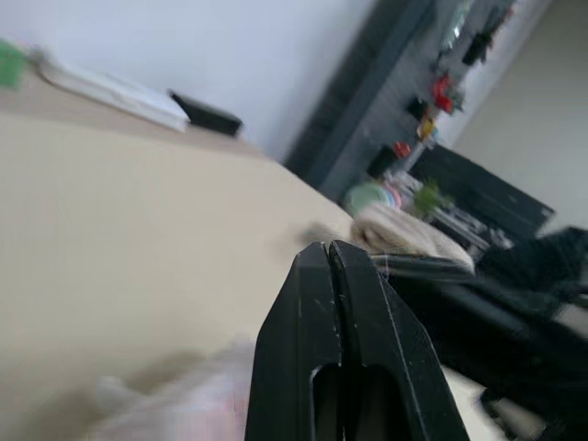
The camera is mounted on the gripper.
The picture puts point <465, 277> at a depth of one hundred six millimetres.
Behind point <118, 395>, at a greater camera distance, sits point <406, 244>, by two hundred seventy-two millimetres.
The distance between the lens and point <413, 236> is four hundred fifty-one millimetres.
